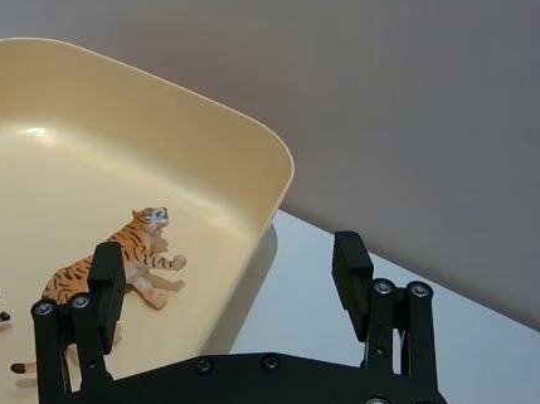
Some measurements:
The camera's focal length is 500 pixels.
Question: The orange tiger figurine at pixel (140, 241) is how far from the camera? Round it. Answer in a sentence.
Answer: The camera is 32 cm from the orange tiger figurine at pixel (140, 241).

